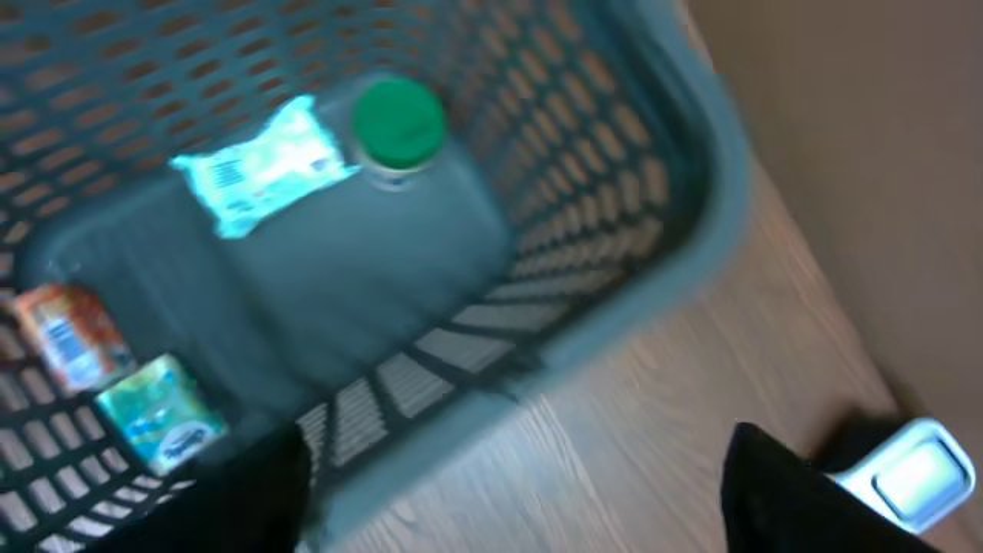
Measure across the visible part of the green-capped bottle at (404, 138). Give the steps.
Real size ≈ 7.0 cm
Edge pixels: (362, 95), (430, 164)
Apparent size = √((430 − 362)² + (164 − 95)²) = 97 px
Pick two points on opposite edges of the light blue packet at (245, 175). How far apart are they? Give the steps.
Real size ≈ 11.5 cm
Edge pixels: (201, 202), (327, 129)
Apparent size = √((327 − 201)² + (202 − 129)²) = 146 px
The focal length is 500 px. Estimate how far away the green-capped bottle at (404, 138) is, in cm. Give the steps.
Depth = focal length × real size ÷ apparent size = 500 × 7.0 ÷ 97 = 36.1 cm
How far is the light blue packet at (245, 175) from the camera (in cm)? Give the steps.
Depth = focal length × real size ÷ apparent size = 500 × 11.5 ÷ 146 = 39.4 cm
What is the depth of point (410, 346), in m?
0.413
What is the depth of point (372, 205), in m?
0.440
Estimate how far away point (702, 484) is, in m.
0.523
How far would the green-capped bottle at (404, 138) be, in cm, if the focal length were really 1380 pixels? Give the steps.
Depth = focal length × real size ÷ apparent size = 1380 × 7.0 ÷ 97 = 99.6 cm
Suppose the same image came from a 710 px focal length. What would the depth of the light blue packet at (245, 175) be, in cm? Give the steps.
Depth = focal length × real size ÷ apparent size = 710 × 11.5 ÷ 146 = 55.9 cm
